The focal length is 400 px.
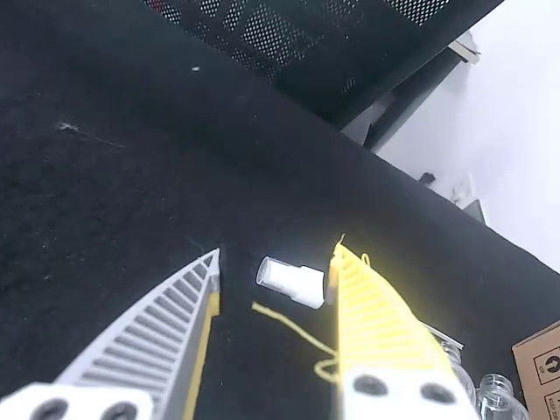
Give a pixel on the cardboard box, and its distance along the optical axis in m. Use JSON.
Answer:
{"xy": [539, 367], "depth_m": 0.298}

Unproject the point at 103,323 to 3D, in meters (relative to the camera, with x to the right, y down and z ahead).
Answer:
(-0.078, 0.055, 0.188)

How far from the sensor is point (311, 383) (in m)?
0.219

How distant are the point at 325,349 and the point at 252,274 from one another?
6.2 centimetres

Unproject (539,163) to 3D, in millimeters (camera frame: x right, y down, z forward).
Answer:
(954, -149, 1414)

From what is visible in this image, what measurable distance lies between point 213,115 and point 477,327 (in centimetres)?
27.3

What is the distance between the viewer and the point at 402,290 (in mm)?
304

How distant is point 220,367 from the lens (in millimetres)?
200

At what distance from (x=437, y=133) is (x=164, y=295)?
6.496 ft

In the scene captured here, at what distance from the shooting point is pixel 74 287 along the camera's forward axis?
0.192 meters

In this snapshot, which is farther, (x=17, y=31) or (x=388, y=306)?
(x=17, y=31)

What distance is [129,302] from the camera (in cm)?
19.9

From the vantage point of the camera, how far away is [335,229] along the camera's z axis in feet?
1.026

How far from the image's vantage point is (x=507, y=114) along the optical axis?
5.336 feet

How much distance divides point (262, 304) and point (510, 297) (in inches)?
10.41

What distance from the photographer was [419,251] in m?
0.348

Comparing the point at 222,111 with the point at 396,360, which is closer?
the point at 396,360
